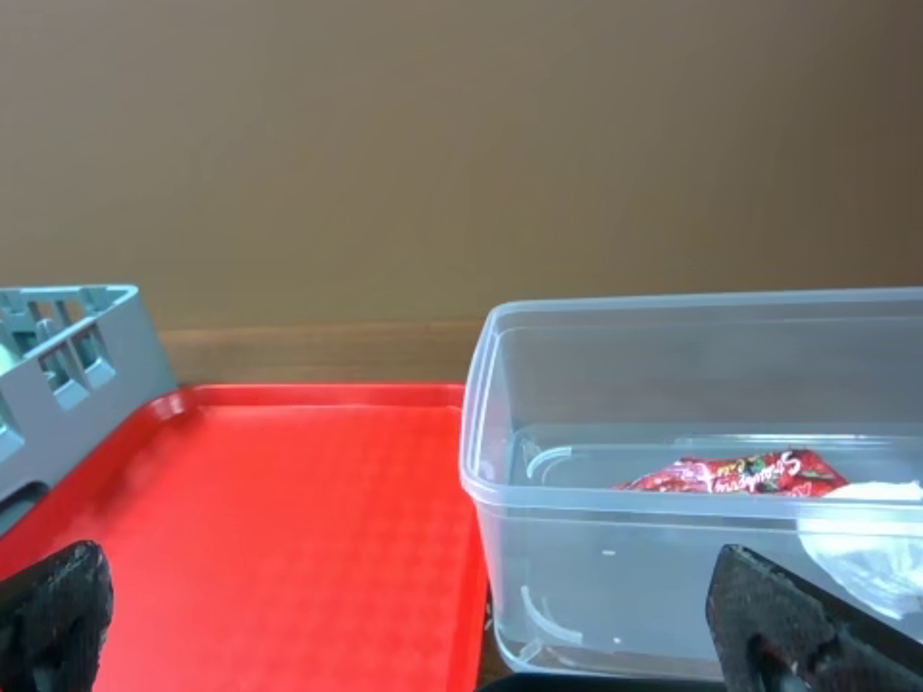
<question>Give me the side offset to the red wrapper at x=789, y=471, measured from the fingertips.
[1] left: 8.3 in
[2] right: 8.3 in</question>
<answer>[2] right: 8.3 in</answer>
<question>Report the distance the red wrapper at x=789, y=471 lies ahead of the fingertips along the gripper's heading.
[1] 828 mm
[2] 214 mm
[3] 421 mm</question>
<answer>[2] 214 mm</answer>
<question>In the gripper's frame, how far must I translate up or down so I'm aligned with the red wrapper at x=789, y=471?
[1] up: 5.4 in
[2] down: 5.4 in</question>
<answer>[2] down: 5.4 in</answer>
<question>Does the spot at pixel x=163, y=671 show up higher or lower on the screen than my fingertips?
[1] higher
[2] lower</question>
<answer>[2] lower</answer>
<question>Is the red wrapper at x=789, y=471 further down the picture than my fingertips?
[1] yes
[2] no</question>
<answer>[2] no</answer>
